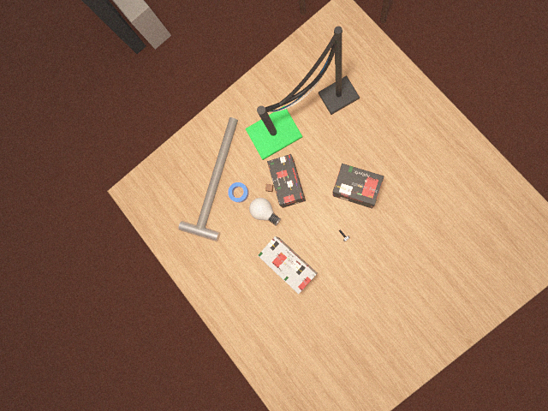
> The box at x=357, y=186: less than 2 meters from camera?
yes
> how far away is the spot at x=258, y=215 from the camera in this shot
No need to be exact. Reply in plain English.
Maybe 1.13 meters.
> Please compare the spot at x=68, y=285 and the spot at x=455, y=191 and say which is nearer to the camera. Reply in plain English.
I'd say the spot at x=455, y=191.
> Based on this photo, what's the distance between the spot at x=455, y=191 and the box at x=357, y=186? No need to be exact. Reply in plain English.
Straight line: 0.26 meters.
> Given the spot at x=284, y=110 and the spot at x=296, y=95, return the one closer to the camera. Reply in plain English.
Pretty sure it's the spot at x=296, y=95.
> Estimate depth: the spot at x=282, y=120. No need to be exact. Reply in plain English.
Depth: 1.18 meters.
